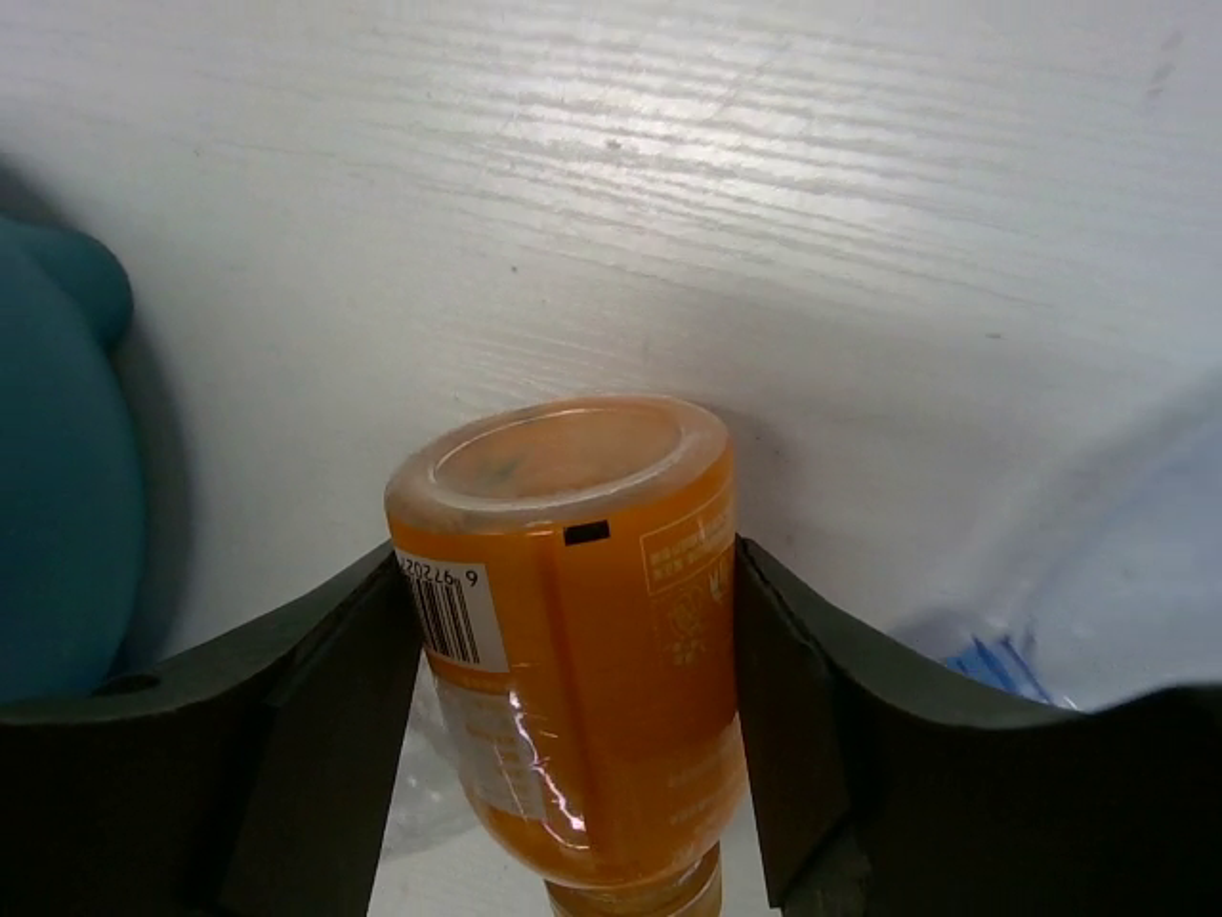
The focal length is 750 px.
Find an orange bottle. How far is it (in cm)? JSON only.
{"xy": [573, 631], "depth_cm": 11.2}
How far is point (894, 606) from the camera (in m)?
0.193
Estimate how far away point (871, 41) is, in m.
0.161
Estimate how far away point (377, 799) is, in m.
0.116
